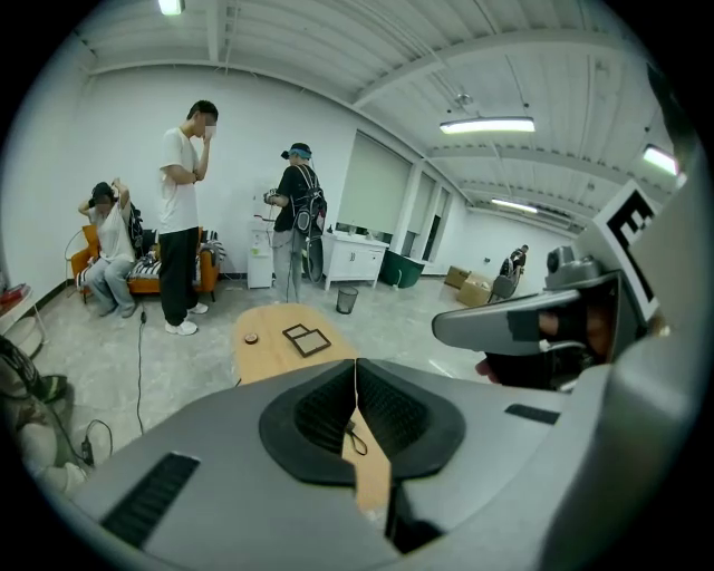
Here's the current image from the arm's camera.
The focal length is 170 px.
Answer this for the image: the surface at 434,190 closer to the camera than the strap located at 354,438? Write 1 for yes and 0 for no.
0
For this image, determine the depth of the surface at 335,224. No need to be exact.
2.6 m
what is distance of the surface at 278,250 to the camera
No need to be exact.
1.4 m
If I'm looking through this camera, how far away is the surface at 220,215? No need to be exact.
1.6 m
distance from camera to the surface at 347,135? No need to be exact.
2.1 m
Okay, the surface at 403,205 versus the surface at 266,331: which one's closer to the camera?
the surface at 266,331
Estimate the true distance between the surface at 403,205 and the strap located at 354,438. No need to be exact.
3.8 m
